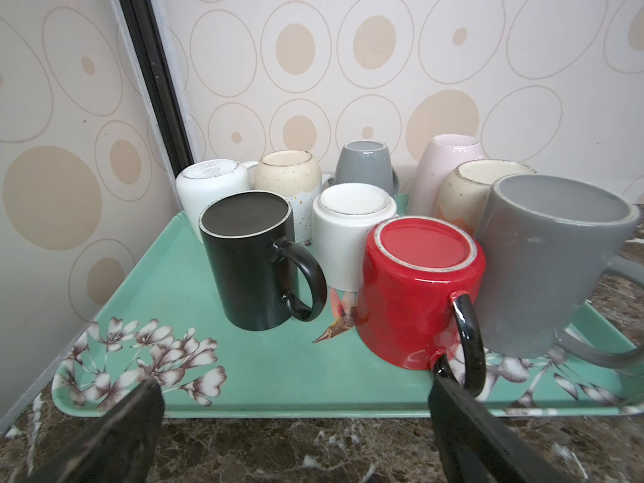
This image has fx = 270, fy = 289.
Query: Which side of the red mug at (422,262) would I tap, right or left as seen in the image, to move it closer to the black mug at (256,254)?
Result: right
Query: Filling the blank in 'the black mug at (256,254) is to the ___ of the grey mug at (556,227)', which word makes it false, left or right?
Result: right
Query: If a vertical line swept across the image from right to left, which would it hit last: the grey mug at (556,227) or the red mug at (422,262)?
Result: the red mug
